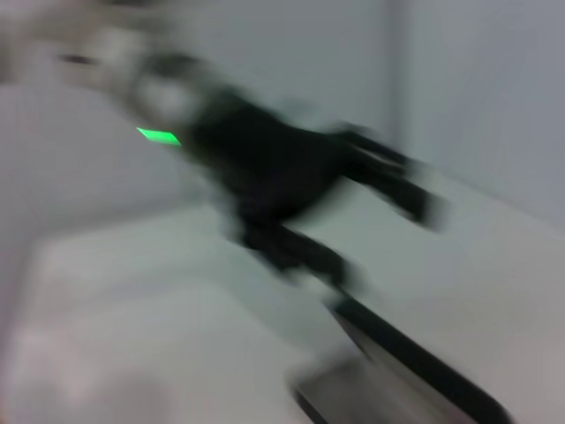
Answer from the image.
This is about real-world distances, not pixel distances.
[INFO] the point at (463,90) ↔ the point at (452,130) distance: 2.5 in
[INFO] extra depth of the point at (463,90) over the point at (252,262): 5.4 in
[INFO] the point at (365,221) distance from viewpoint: 25.7 in
